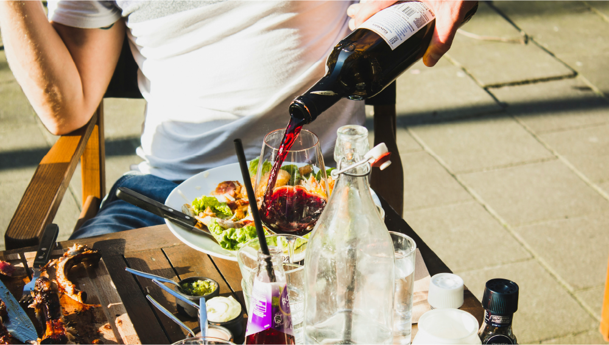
depth to the wine glass seen at (292, 184) (centimeters)	100.7
depth to the white plate seen at (196, 192) (centimeters)	122.3
depth to the metal knife seen at (160, 210) (centimeters)	113.2
depth to the black drinking straw seen at (251, 196) (centimeters)	83.1
depth to pixel (209, 136) (centimeters)	143.0
depth to pixel (167, 13) (centimeters)	139.0
